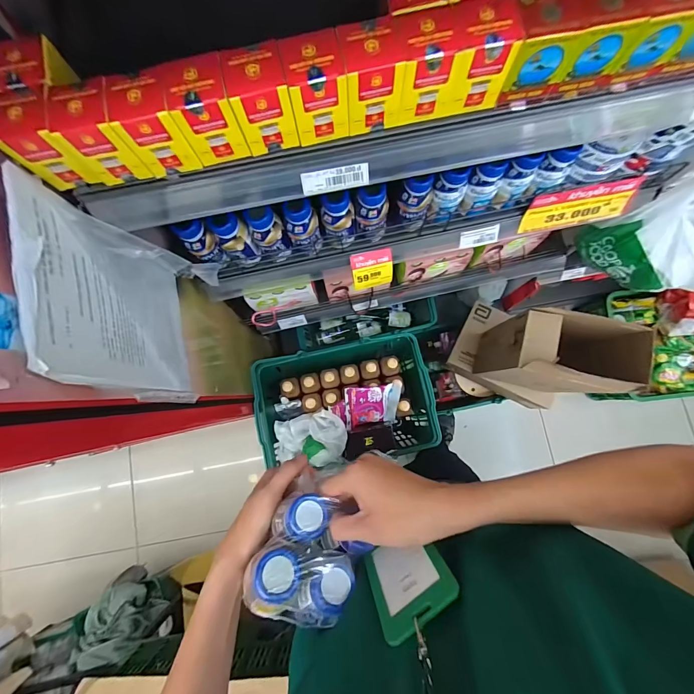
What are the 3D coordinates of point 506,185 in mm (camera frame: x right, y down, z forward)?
(269, -271, 576)

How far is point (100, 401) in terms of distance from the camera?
368 mm

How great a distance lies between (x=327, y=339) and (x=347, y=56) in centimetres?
105.6

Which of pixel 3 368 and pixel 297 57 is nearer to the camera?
pixel 3 368

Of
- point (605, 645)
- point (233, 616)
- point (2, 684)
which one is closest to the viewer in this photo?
point (605, 645)

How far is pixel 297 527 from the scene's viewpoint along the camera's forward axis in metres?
0.335

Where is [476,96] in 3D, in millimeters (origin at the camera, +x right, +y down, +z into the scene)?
(135, -261, 357)

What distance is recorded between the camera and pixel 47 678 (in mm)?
1137

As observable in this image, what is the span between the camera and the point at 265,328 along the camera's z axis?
984mm

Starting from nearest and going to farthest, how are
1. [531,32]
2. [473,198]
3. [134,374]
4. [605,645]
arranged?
1. [605,645]
2. [531,32]
3. [134,374]
4. [473,198]

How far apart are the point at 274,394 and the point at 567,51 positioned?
2.924 feet

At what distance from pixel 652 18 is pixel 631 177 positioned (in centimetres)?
39.9

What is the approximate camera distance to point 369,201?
543 millimetres

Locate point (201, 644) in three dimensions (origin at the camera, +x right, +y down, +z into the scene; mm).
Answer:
(-145, 297, 342)

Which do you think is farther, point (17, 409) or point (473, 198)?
point (473, 198)

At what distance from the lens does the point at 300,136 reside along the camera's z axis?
36.3 cm

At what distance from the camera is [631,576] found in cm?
22.7

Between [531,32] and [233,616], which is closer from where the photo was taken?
[531,32]

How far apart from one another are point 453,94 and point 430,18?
0.064 m

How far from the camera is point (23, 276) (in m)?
0.302

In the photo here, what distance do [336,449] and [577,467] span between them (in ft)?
2.238

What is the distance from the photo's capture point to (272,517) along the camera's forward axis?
37.9cm

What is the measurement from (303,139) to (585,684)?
1.548 feet
